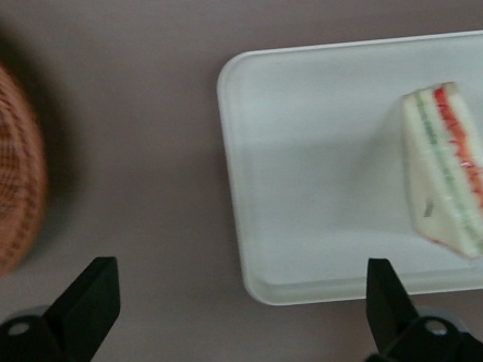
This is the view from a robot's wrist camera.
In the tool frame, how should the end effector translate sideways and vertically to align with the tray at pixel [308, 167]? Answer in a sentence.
Go 43 millimetres to the right and 26 millimetres down.
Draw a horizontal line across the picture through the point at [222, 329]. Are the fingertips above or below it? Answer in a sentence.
The fingertips appear above the point at [222, 329] in the picture.
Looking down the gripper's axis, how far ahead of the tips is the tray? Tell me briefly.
The tray: 241 millimetres.
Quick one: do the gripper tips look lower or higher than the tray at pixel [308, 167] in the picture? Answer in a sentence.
The gripper tips are lower in the picture.
